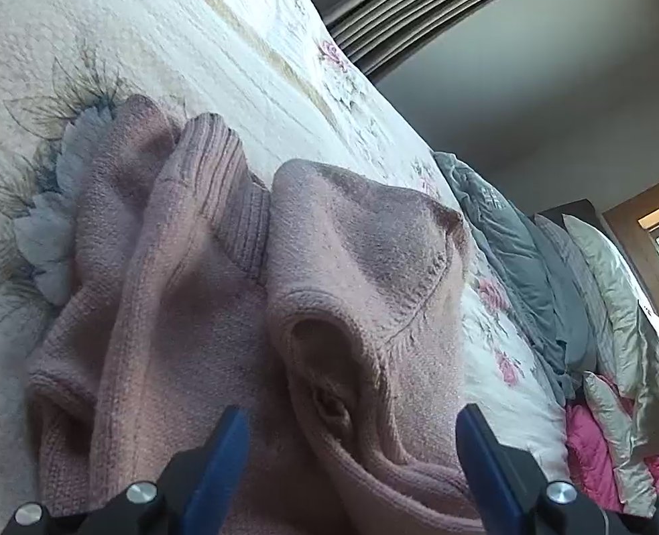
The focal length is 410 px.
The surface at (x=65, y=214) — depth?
The depth is 15.2 cm.

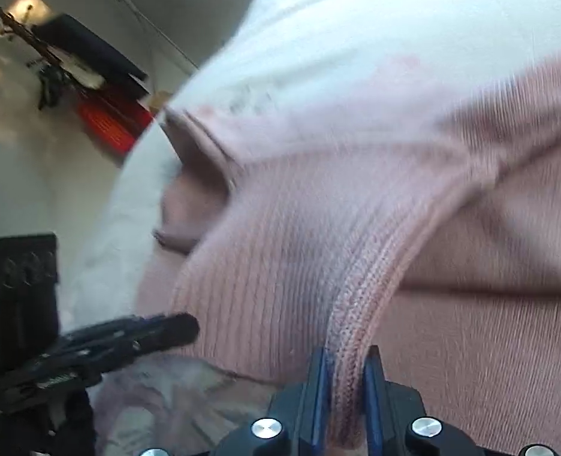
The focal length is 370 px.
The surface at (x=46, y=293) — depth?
The depth is 19.9 cm.

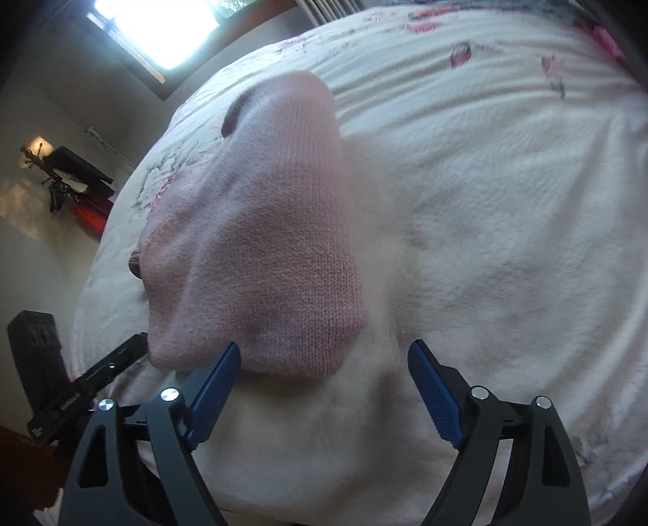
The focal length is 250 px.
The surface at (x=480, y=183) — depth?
The depth is 13.6 cm.

